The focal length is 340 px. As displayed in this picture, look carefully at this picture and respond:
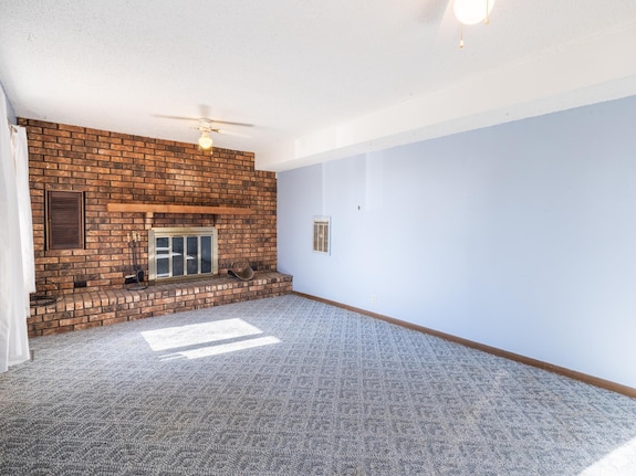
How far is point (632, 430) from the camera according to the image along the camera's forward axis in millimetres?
2102

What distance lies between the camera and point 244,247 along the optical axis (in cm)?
594

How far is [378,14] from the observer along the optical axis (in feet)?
6.34

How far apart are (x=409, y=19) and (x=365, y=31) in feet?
0.91

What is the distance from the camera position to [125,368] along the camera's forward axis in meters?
3.03

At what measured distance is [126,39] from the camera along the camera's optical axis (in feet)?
7.41

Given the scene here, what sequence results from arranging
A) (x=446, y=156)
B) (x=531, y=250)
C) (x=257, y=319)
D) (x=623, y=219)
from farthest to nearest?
(x=257, y=319) > (x=446, y=156) > (x=531, y=250) > (x=623, y=219)

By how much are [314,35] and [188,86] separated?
1388 mm

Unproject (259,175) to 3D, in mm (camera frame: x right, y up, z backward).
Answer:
(-1009, 1103, -6017)

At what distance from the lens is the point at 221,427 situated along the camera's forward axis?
2.17 m

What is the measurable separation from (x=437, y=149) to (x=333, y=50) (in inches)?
73.5

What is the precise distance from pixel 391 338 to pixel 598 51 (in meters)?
3.00

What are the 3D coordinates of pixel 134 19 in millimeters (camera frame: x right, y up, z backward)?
(-1074, 1288, -2036)

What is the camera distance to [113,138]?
4.65 m

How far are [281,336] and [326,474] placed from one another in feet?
6.96

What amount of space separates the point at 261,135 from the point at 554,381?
4160 millimetres

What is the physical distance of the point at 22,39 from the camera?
7.50 feet

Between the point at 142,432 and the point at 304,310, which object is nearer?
the point at 142,432

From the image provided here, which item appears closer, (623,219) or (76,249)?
(623,219)

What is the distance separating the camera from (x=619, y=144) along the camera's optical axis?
98.6 inches

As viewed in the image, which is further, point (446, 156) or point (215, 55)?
point (446, 156)

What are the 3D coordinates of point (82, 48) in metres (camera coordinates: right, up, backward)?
(-1.60, 1.30, -2.38)

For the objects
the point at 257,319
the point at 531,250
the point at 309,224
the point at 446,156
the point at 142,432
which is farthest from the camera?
the point at 309,224
